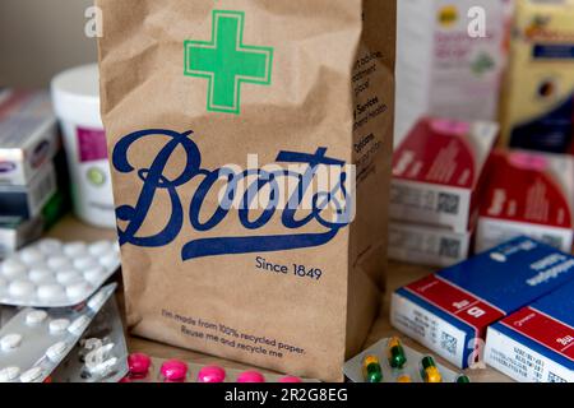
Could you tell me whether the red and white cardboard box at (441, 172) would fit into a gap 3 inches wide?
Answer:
yep
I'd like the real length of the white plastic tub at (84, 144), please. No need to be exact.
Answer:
3 inches
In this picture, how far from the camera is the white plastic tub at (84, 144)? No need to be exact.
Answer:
22 inches
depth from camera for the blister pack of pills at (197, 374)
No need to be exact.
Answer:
19 inches
